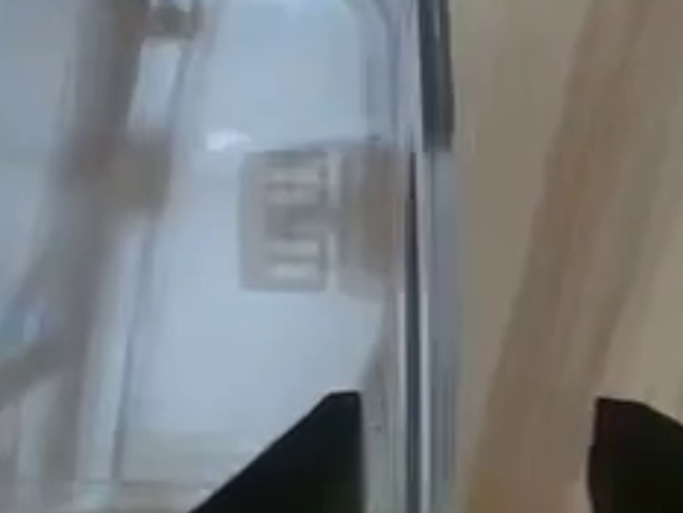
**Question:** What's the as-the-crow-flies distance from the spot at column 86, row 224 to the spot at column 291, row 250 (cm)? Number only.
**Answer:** 5.8

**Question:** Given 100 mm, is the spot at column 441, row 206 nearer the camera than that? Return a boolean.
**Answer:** false

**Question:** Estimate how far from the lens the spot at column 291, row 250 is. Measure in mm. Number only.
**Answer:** 257

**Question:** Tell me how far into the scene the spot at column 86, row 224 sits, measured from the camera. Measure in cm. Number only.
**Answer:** 26.5

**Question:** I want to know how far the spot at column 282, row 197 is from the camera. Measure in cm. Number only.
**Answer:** 25.6

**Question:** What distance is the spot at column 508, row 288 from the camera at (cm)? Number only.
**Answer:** 24.9

